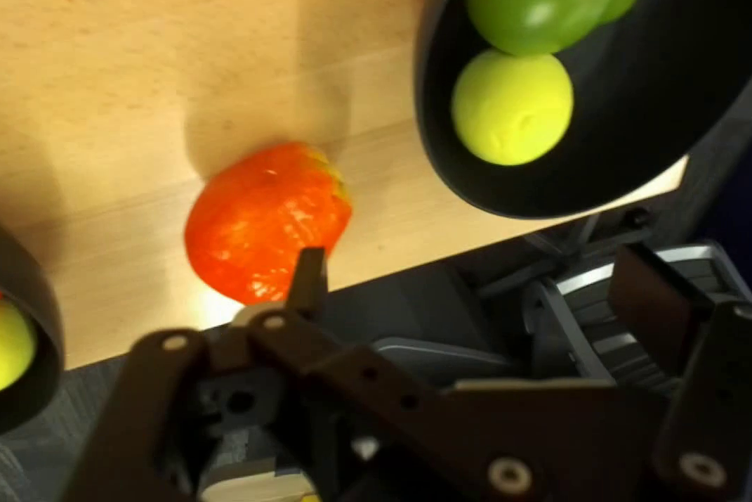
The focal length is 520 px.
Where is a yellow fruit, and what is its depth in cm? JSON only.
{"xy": [512, 95], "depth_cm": 24.1}
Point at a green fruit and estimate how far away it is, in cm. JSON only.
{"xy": [531, 24], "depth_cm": 21.8}
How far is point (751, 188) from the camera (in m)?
1.619
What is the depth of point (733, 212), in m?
1.704
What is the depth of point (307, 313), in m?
0.119
